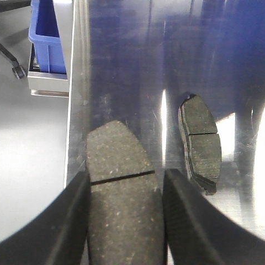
Operator: From this vantage point, how far off is point (35, 223)?
A. 8.0 centimetres B. 17.1 centimetres C. 36.8 centimetres D. 79.2 centimetres
Robot: A.
Operator: Work out how far point (104, 59) is from point (14, 23).
A. 121.6 centimetres B. 75.2 centimetres C. 46.5 centimetres
Robot: A.
Operator: Work out how far point (163, 60) is from the camera's viewpoint.
A. 34.1 centimetres B. 51.7 centimetres
Robot: A.
Operator: distance camera point (212, 17)
A. 37.9 centimetres B. 61.3 centimetres C. 23.5 centimetres
Robot: A.
Operator: What's the camera's distance to point (177, 221)?
A. 6.8 centimetres B. 9.8 centimetres
Robot: B.
Operator: whats closer to the camera point (104, 59) or point (14, 23)
A. point (14, 23) B. point (104, 59)
Robot: B.
Operator: What is the distance between the camera and point (240, 216)?
A. 53.5 centimetres B. 27.3 centimetres C. 205.3 centimetres D. 104.8 centimetres
Robot: B.
